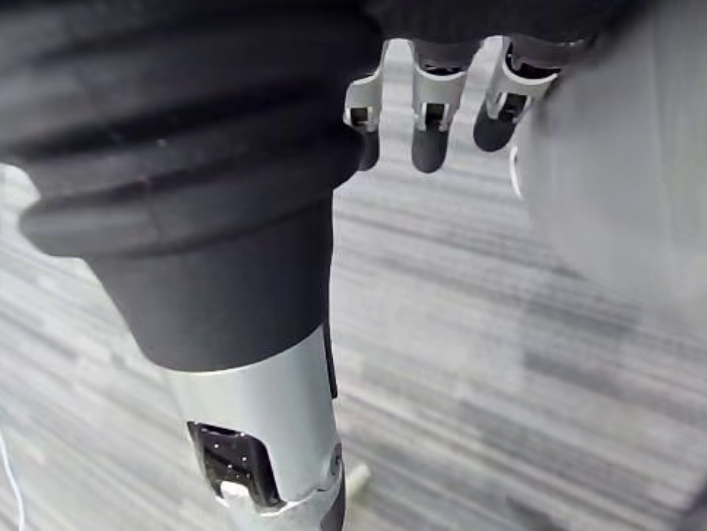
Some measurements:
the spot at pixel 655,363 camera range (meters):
0.535
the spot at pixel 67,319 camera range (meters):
1.099
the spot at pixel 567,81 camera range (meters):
0.110
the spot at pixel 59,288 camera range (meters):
1.119
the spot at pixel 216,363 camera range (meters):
0.064
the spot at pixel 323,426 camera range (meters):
0.078
